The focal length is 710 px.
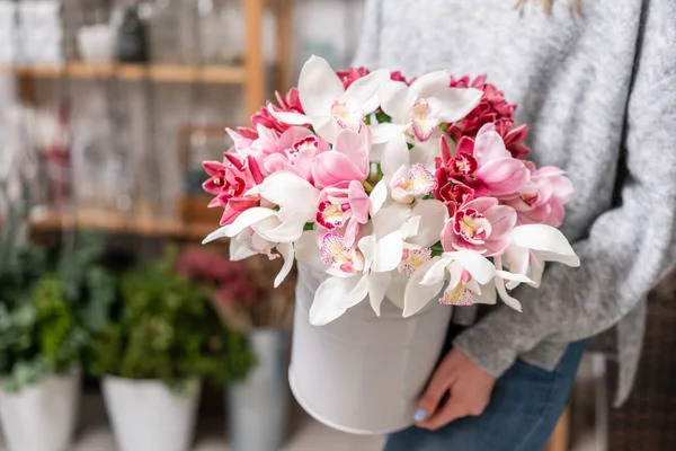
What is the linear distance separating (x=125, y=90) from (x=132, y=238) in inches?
19.7

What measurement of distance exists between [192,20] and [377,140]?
143cm

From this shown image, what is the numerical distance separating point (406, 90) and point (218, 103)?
5.26 feet

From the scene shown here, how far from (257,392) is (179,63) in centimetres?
96

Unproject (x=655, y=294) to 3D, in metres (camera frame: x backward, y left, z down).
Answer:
(-1.63, -0.73, 0.16)

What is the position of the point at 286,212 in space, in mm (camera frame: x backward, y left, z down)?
(-685, 49, -12)

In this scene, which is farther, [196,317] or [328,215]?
[196,317]

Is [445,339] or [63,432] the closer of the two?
[445,339]

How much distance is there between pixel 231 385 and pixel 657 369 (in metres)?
1.12

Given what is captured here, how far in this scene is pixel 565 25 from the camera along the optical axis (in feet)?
2.77

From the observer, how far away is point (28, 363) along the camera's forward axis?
193 cm

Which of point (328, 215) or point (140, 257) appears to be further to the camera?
point (140, 257)

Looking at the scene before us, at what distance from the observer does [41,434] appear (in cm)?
200

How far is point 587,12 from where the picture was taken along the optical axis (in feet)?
2.76

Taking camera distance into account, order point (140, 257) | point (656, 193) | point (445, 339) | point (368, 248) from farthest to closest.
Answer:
point (140, 257) → point (445, 339) → point (656, 193) → point (368, 248)

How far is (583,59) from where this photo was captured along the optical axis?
846 mm

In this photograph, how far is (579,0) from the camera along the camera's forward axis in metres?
0.84

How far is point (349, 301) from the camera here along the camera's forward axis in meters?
0.68

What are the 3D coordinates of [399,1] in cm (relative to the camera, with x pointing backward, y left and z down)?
(-100, -9, -32)

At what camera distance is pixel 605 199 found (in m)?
0.88

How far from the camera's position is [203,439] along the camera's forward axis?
220cm

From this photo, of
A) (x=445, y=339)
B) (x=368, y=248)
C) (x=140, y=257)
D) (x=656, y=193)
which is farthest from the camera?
(x=140, y=257)

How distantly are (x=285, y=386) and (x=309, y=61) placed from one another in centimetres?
151
